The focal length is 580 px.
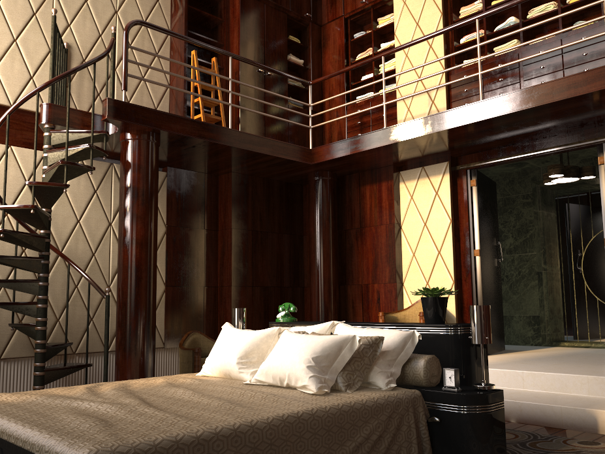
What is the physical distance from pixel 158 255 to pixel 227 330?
276 cm

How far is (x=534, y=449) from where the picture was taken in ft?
9.84

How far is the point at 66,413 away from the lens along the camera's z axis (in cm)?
218

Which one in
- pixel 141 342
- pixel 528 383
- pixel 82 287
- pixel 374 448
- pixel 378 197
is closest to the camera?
pixel 374 448

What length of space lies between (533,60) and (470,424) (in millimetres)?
3735

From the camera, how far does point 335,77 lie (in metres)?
6.91

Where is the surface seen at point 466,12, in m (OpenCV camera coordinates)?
(1.65, -2.16, 5.83)

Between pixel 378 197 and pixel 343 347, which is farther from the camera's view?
pixel 378 197

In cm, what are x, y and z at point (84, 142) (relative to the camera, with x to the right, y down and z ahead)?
(-176, -69, 473)

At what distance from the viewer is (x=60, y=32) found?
17.5 ft

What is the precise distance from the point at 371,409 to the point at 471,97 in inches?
157

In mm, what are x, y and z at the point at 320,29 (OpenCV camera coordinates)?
(227, -2443, 7182)

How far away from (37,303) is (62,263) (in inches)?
30.0

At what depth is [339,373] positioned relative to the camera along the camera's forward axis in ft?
8.75

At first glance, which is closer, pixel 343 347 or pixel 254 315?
pixel 343 347

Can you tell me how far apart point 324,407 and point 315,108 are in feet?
16.8

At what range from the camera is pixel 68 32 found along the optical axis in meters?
5.39

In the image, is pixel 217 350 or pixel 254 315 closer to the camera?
pixel 217 350

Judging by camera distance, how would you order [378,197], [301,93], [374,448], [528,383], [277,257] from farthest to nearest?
[301,93], [277,257], [378,197], [528,383], [374,448]

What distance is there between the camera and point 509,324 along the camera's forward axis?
6.69 meters

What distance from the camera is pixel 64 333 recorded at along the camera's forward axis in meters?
5.08

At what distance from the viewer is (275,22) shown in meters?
6.66

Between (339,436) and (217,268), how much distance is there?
414 centimetres
